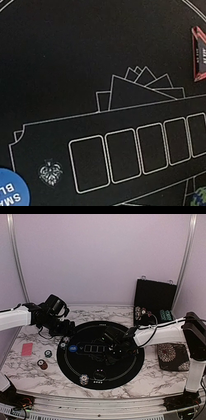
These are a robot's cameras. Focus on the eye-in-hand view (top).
> What's the depth to the spot at <1, 11>? I need it in m.
0.222
> What's the distance to the spot at <58, 110> from the camera position? I need it in m.
0.232
> What distance is the spot at <175, 81> from the camera at? I need it in m.
0.302
> Give me the depth of the spot at <186, 196>. I need it in m.
0.288
> Range to the spot at <121, 105>? I need it in m.
0.263
> Please report the distance between the lens and the spot at <101, 103>. I need it in m.
0.253
> How far back from the lens is the spot at <62, 79>? I need it in m.
0.239
